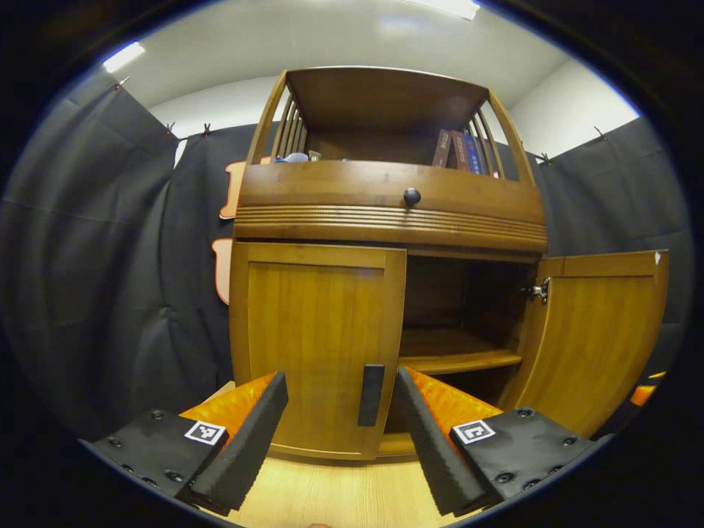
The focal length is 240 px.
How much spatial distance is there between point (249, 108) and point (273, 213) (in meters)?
1.186

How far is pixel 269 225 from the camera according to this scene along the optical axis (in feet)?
1.149

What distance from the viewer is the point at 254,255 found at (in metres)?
0.348

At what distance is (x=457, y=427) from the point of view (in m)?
0.067

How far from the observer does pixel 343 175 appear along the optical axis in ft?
1.164

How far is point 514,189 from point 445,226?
18.8 cm

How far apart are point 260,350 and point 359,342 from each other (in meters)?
0.167

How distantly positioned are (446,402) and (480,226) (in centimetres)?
33.0

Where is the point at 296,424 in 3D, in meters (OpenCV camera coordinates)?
(-0.104, 0.356, 0.349)

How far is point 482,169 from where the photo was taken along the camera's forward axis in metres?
0.546

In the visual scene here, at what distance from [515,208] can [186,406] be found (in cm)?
141.1

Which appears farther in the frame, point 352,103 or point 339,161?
point 352,103

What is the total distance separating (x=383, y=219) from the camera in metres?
0.347

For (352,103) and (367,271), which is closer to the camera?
(367,271)

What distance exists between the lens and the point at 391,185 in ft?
1.151

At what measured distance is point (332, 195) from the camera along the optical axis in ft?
1.156

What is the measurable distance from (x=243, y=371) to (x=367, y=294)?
0.270 meters

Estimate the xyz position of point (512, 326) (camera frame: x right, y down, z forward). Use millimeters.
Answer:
(352, 151, 406)

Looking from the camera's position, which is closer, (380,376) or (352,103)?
(380,376)

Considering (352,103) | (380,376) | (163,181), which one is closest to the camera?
(380,376)

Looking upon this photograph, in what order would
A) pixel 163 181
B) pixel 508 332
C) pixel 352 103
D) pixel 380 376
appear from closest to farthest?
pixel 380 376
pixel 508 332
pixel 352 103
pixel 163 181

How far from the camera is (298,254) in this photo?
1.143 ft

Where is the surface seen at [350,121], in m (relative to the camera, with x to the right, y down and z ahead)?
(0.003, -0.576, 0.692)
